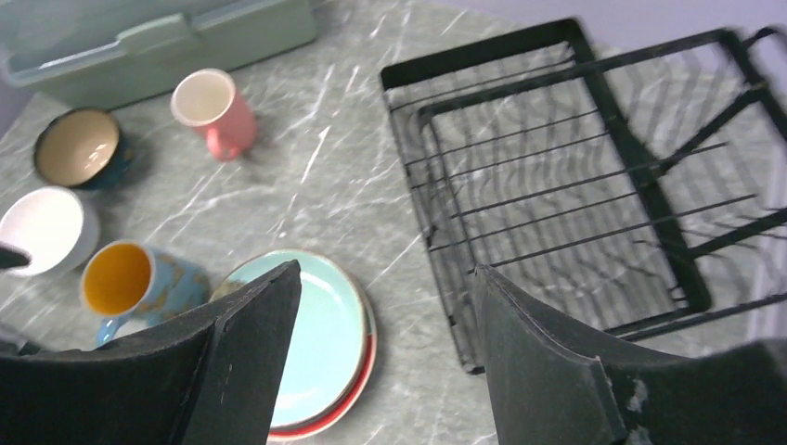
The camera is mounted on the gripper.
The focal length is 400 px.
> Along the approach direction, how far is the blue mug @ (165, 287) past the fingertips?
15.2 centimetres
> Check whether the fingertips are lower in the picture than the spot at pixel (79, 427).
no
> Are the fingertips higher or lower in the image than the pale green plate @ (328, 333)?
higher
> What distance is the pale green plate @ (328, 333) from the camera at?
47.5 centimetres
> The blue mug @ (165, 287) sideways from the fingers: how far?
26.2 centimetres left
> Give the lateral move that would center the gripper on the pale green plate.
8.0 centimetres left
